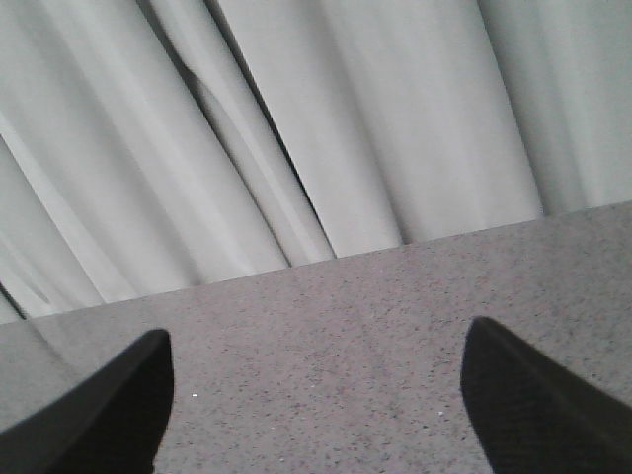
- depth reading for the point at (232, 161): 65.3 cm
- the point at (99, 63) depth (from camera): 64.3 cm
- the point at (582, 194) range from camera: 53.6 cm
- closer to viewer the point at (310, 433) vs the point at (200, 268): the point at (310, 433)
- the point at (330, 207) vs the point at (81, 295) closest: the point at (330, 207)
